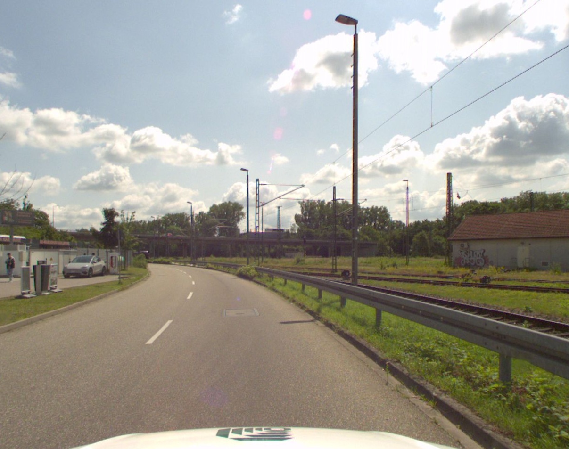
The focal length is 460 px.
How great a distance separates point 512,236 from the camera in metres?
50.7

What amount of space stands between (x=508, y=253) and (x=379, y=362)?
50140 mm

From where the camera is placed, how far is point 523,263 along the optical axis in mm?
50057

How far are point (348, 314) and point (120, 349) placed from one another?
15.4 feet

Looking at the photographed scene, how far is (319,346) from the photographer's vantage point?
7.51 metres

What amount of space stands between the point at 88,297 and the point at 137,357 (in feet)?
36.4

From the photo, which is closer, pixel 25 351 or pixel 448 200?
pixel 25 351

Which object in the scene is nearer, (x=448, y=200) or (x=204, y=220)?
(x=448, y=200)

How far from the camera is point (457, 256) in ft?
181

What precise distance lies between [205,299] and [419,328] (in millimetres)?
10320

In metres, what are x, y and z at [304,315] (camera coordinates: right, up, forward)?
(0.45, -2.31, 11.66)

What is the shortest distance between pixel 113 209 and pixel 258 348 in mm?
35155

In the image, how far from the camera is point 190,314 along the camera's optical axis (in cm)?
1190

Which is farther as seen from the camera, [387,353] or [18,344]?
[18,344]

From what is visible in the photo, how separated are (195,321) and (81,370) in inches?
189

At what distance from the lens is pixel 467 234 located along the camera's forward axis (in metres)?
54.7

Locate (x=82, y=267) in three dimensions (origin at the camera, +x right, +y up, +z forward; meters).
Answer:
(-14.73, -3.06, 31.80)

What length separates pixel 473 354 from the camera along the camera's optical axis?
6308 millimetres

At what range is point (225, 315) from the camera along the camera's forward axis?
37.5ft

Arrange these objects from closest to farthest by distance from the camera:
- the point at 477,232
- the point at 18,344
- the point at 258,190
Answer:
the point at 18,344, the point at 258,190, the point at 477,232

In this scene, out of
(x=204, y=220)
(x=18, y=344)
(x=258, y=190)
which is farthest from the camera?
(x=204, y=220)

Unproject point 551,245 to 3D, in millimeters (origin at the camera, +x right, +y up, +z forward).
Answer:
(26560, -2217, 48384)

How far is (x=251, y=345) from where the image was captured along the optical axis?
25.2 ft
